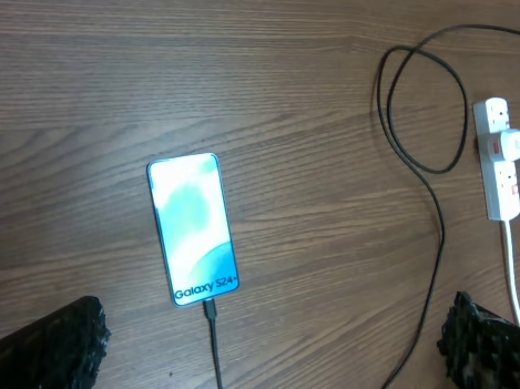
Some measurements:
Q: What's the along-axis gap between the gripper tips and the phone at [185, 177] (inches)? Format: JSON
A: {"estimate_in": 11.2}
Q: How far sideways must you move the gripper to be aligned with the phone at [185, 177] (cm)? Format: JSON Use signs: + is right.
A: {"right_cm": -10.4}
